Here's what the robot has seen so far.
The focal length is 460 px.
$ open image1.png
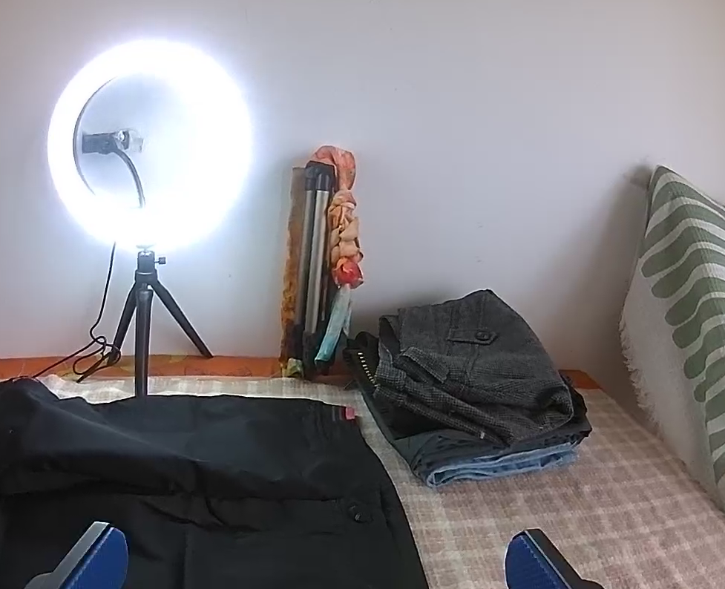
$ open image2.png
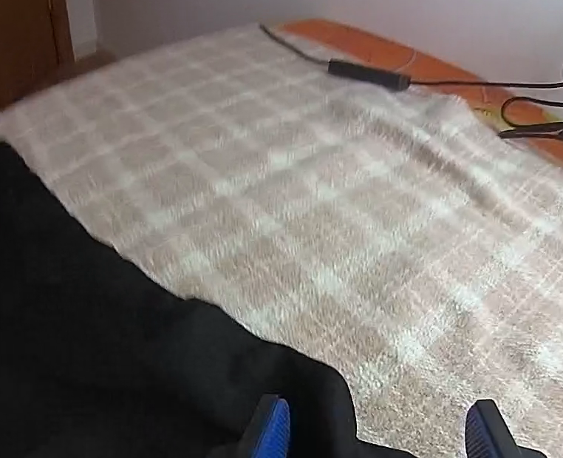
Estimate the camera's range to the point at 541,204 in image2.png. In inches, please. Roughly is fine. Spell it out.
Nine inches
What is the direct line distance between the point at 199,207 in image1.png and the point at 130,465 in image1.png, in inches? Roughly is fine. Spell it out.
Thirteen inches
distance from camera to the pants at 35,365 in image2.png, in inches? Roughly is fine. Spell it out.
Six inches
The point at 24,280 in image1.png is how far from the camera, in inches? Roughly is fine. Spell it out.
Twenty-four inches
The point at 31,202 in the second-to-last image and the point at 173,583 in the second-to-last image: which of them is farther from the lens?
The point at 31,202 in the second-to-last image
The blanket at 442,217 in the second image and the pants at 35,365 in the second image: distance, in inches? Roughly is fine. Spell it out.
Eight inches
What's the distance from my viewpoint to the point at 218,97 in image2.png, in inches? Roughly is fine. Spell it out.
Fourteen inches
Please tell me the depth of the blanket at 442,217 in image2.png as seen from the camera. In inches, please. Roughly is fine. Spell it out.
Nine inches
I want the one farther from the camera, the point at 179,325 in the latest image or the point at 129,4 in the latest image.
The point at 129,4 in the latest image
